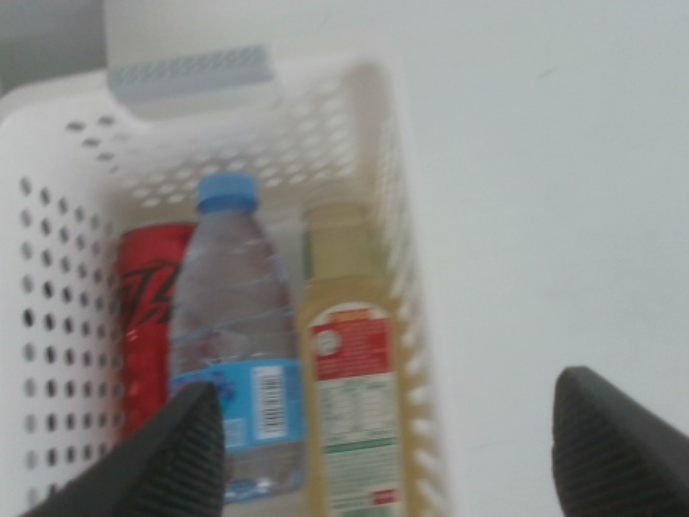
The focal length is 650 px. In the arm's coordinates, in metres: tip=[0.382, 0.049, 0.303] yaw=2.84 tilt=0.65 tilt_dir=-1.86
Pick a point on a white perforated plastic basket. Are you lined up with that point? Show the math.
White perforated plastic basket: at (36, 287)
Where the gripper would land if it went straight down: (392, 438)
Gap right in the picture ≈ -0.162 m
Gap up in the picture ≈ 0.071 m
Picture right, in the arm's axes = (cos(yaw), sin(yaw)) = (cos(2.84), sin(2.84)) = (-0.955, 0.297)
Picture up, in the arm's axes = (-sin(yaw), cos(yaw)) = (-0.297, -0.955)
Move = gap right * picture right + gap up * picture up = -0.162 * (-0.955, 0.297) + 0.071 * (-0.297, -0.955) = (0.134, -0.116) m
Target = tip + move = (0.382, 0.049) + (0.134, -0.116) = (0.516, -0.067) m
Distance to move = sqrt(0.134^2 + (-0.116)^2) = 0.177 m
Lined up (within 0.02 m)? 0.177 >= 0.02, so no
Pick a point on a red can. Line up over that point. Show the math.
Red can: at (148, 293)
Where the gripper would land if it went straight down: (392, 438)
Gap right in the picture ≈ -0.133 m
Gap up in the picture ≈ 0.082 m
Picture right, in the arm's axes = (cos(yaw), sin(yaw)) = (cos(2.84), sin(2.84)) = (-0.955, 0.297)
Picture up, in the arm's axes = (-sin(yaw), cos(yaw)) = (-0.297, -0.955)
Move = gap right * picture right + gap up * picture up = -0.133 * (-0.955, 0.297) + 0.082 * (-0.297, -0.955) = (0.103, -0.118) m
Target = tip + move = (0.382, 0.049) + (0.103, -0.118) = (0.485, -0.069) m
Distance to move = sqrt(0.103^2 + (-0.118)^2) = 0.157 m
Already lined up (within 0.02 m)? 0.157 >= 0.02, so no
